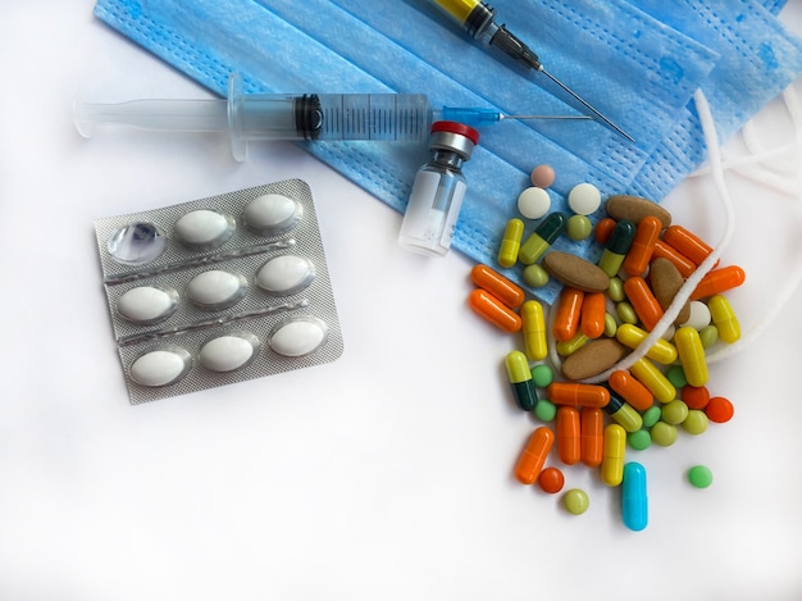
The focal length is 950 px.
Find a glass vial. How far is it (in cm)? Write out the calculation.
Position in the image: (438, 190)
Opposite edges: (420, 253), (458, 123)
Span in the image = sqrt((458 - 420)**2 + (253 - 123)**2) = 135 px
Actual span ~ 3.9 cm
Depth = focal length * actual span / span in the image = 950 * 3.9 / 135 = 27.4 cm
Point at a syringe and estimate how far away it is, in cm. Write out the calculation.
Position in the image: (290, 117)
Opposite edges: (74, 117), (586, 117)
Span in the image = 586 - 74 = 512 px
Actual span ~ 15.0 cm
Depth = focal length * actual span / span in the image = 950 * 15.0 / 512 = 27.8 cm
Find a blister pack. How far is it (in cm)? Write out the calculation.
Position in the image: (218, 290)
Opposite edges: (110, 315), (326, 267)
Span in the image = sqrt((326 - 110)**2 + (315 - 267)**2) = 221 px
Actual span ~ 6.6 cm
Depth = focal length * actual span / span in the image = 950 * 6.6 / 221 = 28.4 cm
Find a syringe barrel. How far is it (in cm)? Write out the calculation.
Position in the image: (332, 117)
Opposite edges: (229, 117), (429, 117)
Span in the image = 429 - 229 = 200 px
Actual span ~ 5.8 cm
Depth = focal length * actual span / span in the image = 950 * 5.8 / 200 = 27.6 cm
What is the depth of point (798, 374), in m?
0.289
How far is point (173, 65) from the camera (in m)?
0.285
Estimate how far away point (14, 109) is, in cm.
28.7
